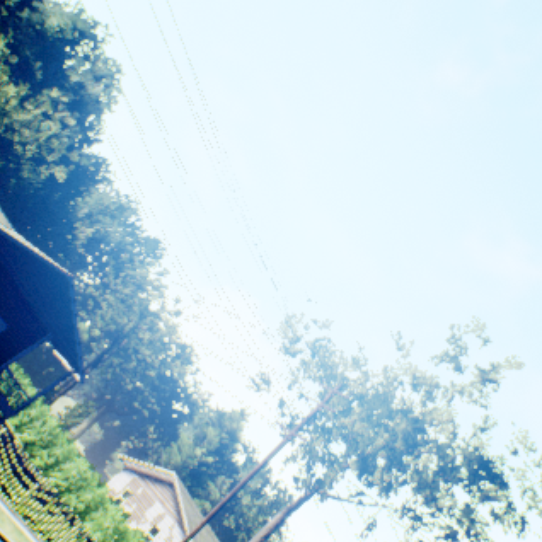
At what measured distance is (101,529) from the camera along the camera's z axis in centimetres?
3147

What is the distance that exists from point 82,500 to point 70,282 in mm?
12909

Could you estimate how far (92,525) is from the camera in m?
30.3

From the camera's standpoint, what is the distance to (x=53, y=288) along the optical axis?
2903 centimetres

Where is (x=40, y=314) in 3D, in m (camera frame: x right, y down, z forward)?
(-11.50, 1.95, 29.00)

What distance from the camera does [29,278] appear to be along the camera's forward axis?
1110 inches

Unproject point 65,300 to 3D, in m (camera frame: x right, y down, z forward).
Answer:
(-10.49, 1.31, 29.58)

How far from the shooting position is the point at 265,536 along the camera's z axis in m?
30.1

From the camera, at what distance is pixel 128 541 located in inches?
1138

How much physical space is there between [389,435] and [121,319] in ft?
182

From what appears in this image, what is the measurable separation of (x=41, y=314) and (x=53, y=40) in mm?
64358

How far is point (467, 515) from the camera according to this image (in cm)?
2787

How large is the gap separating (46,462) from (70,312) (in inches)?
422

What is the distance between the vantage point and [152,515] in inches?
1751

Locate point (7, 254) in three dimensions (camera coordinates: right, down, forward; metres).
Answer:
(-12.43, -0.99, 27.26)

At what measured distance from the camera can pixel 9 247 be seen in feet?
89.3
